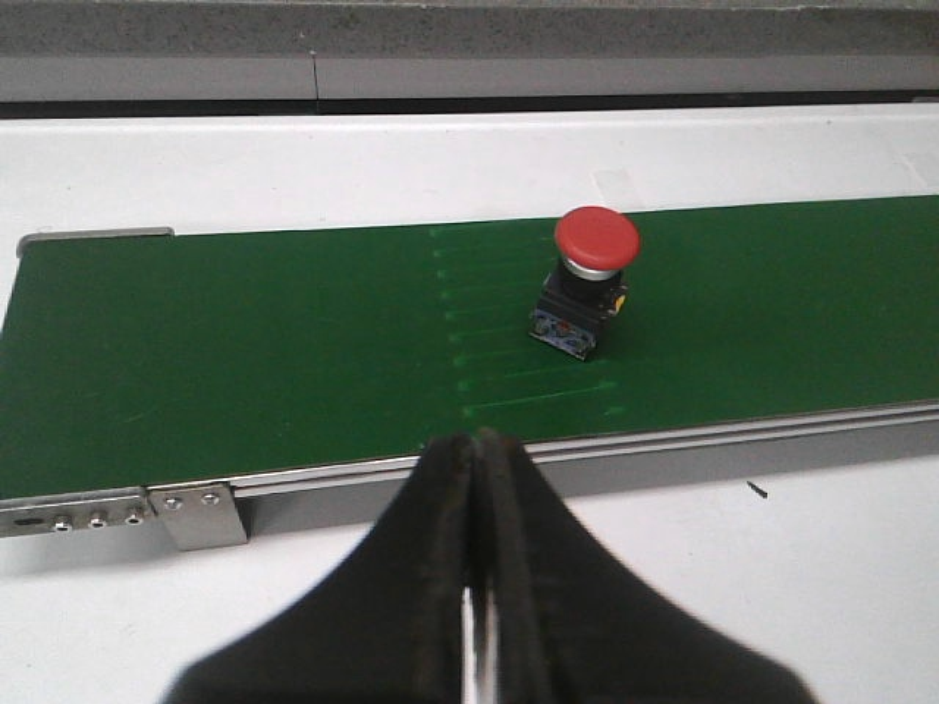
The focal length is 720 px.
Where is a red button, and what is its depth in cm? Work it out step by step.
Position in the image: (597, 238)
Endpoints: (555, 232), (639, 244)
Size in pixels = sqrt((639 - 555)^2 + (244 - 232)^2) = 85 px
Actual size: about 3.8 cm
Depth = focal length * actual size / size in pixels = 720 * 3.8 / 85 = 32.2 cm
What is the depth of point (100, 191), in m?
0.504
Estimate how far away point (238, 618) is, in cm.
35.0
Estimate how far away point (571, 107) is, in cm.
61.8
